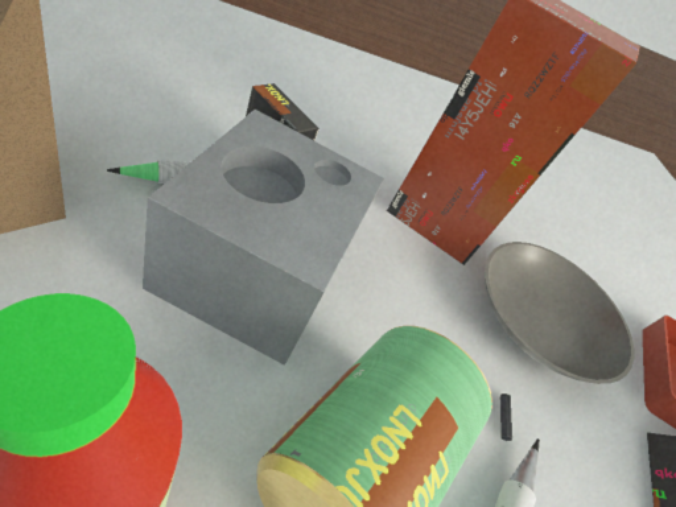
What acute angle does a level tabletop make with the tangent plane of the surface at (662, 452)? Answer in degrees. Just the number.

43

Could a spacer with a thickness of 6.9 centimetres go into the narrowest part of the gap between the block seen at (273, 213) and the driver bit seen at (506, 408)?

yes

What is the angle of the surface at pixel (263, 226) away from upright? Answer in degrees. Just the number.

90

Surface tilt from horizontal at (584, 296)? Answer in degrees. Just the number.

45

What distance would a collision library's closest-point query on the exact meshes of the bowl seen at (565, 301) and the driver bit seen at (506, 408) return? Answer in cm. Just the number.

3.3

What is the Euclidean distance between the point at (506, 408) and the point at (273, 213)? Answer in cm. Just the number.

20.5

